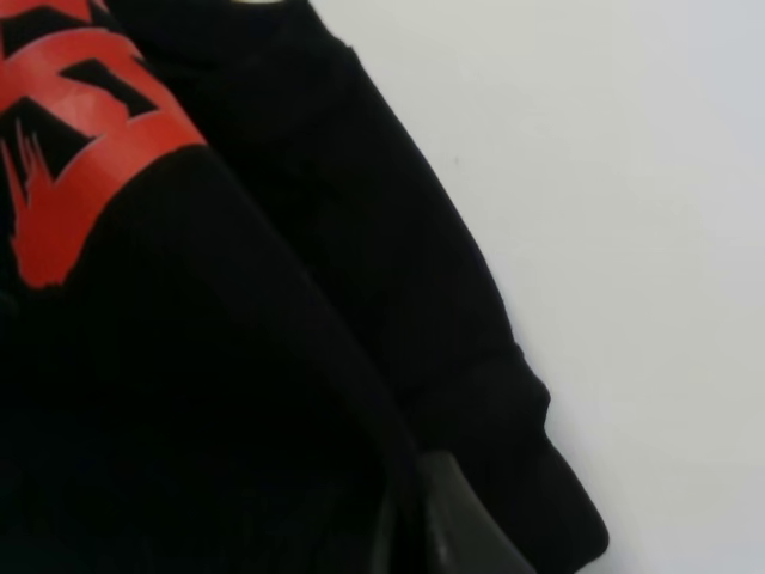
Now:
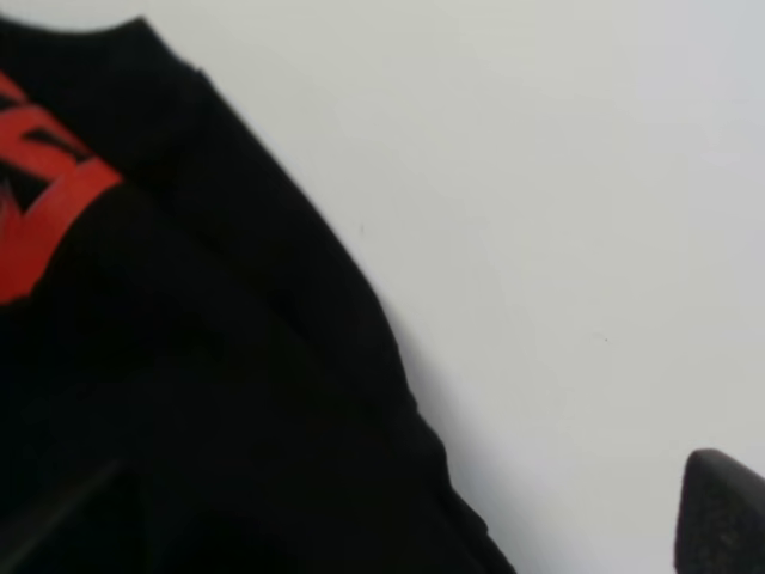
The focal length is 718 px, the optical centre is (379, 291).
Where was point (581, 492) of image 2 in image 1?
[585, 410]
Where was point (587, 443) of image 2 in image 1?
[599, 372]
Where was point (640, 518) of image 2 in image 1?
[628, 443]
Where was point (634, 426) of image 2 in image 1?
[641, 368]
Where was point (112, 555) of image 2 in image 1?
on the gripper
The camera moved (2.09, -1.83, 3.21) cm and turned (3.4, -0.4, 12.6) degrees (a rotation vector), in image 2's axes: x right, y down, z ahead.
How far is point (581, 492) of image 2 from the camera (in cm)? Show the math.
Match in image 1: (585, 410)
Lens distortion: small
Corrected for the turn = (585, 410) rotated by (-3.4, 0.4, -12.6) degrees = (618, 405)
Shift in y = 405 - 492 = -87 px
Pixels from centre = 405 - 291 = 114 px
Depth = (focal length * move down - pixels from centre * move ahead) / shift = (718 * (-1.83) - 114 * 3.21) / (-87) = (-1313.94 - 365.94) / (-87) = -1679.88 / (-87) = 19.3 cm
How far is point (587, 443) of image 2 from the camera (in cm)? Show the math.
Match in image 1: (599, 372)
Lens distortion: small
Corrected for the turn = (599, 372) rotated by (-3.4, 0.4, -12.6) degrees = (623, 364)
Shift in y = 364 - 443 = -79 px
Pixels from centre = 364 - 291 = 73 px
Depth = (focal length * move down - pixels from centre * move ahead) / shift = (718 * (-1.83) - 73 * 3.21) / (-79) = (-1313.94 - 234.33) / (-79) = -1548.27 / (-79) = 19.6 cm
